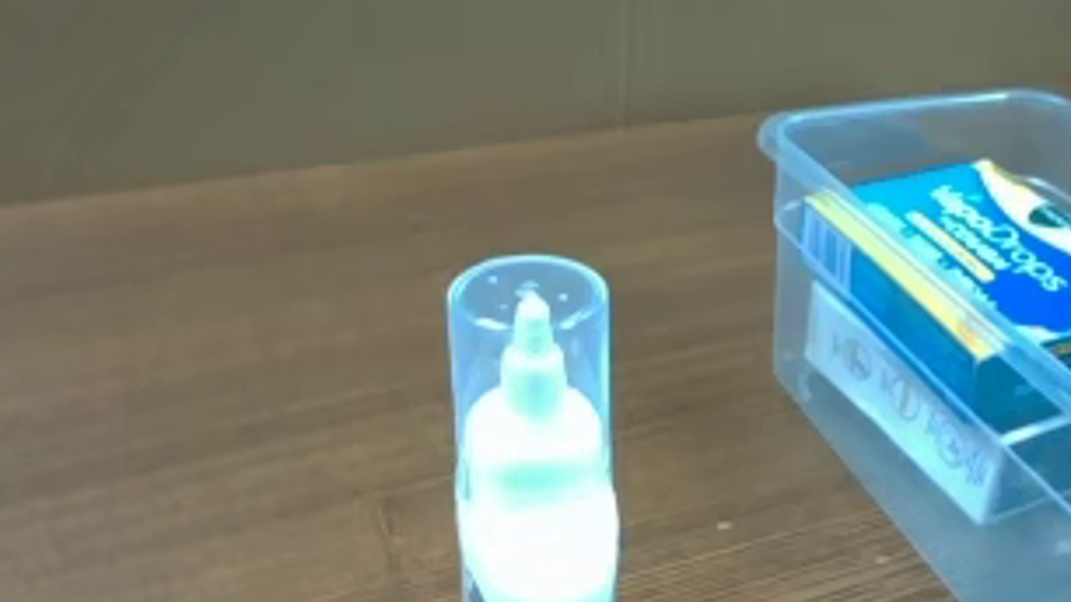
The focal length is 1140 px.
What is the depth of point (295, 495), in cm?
36.8
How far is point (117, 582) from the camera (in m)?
0.33
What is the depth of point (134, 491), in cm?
36.4
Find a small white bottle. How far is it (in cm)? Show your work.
Location: (530, 306)
Edge pixels: (464, 573), (614, 566)
Apparent size = √((614 - 464)² + (573 - 566)²) = 150 px
True size ≈ 2.9 cm
Distance from the camera = focal length × true size / apparent size = 1140 × 2.9 / 150 = 22.0 cm
